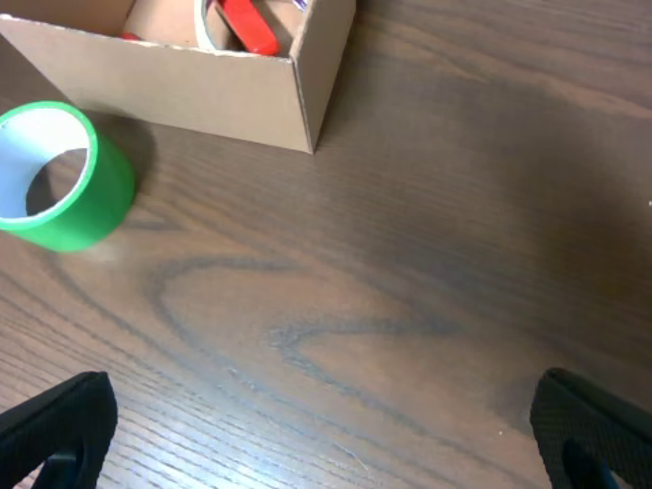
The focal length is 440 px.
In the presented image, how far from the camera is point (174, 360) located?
27.7 cm

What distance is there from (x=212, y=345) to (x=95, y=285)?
9.3cm

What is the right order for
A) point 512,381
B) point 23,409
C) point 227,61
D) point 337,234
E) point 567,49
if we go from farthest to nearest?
point 567,49
point 337,234
point 512,381
point 227,61
point 23,409

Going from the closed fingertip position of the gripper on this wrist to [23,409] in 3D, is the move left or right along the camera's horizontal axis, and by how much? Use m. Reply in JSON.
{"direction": "left", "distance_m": 0.050}

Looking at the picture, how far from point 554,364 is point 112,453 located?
271 millimetres

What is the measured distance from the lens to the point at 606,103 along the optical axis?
12.22 inches

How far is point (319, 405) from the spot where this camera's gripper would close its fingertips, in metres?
0.180

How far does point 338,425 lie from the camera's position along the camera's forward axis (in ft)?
0.853

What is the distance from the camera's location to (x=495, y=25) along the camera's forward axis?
33.7cm

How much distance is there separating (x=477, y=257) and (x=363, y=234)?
0.245ft

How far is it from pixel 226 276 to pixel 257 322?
0.124 ft

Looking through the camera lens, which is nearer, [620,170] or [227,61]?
[227,61]

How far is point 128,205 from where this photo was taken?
1.007 feet

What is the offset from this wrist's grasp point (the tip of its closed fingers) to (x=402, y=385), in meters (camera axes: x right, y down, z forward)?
(0.047, 0.050, 0.169)

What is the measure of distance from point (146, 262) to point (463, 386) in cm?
21.9

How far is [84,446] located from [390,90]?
299mm

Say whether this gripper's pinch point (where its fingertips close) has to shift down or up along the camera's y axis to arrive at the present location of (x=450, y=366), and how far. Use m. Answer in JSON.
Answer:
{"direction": "down", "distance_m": 0.039}

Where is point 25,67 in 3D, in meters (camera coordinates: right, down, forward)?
(-0.247, -0.145, 0.354)

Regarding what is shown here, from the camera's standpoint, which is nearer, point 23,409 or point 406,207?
point 23,409

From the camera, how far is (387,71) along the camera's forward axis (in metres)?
0.330

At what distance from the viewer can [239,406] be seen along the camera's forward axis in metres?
0.266

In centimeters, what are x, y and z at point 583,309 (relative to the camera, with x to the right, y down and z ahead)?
(15.8, 4.0, 27.0)

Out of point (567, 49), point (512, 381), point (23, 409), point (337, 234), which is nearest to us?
point (23, 409)

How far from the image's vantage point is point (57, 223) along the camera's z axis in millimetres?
264

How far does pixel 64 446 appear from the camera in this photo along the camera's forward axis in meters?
0.082

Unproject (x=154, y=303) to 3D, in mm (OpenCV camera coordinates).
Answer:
(-113, 39, 289)

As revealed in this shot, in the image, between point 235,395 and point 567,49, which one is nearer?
point 235,395
